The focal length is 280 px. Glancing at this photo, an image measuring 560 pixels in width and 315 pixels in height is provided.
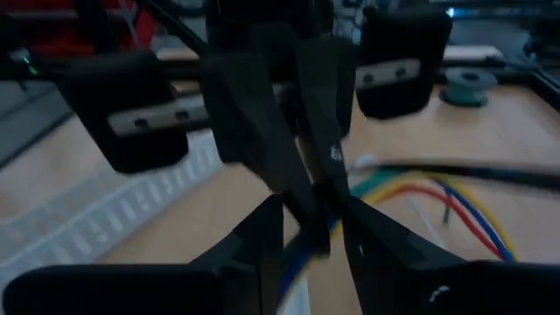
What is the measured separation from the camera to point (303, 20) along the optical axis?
15.9 centimetres

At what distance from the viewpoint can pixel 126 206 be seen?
25.5cm

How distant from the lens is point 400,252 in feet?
0.207

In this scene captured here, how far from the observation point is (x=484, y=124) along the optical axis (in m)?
0.378

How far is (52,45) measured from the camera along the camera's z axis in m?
1.807

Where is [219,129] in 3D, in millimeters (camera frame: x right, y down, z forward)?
(-33, -15, 153)

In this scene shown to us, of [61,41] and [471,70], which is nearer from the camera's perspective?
[471,70]

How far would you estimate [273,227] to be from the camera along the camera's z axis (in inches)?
3.13

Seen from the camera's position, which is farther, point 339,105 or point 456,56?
point 456,56

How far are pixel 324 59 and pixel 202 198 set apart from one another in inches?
8.31

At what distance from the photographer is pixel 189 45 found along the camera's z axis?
0.502 m

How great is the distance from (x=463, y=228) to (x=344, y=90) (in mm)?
192

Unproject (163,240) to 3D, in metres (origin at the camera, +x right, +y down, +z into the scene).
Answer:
(-0.109, 0.076, 0.261)

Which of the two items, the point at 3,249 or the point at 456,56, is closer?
the point at 3,249

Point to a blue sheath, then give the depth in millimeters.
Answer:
[297,259], 108 millimeters

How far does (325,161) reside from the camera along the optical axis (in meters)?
0.120

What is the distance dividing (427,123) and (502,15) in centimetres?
303.3

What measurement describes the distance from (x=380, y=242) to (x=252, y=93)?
8.8 cm
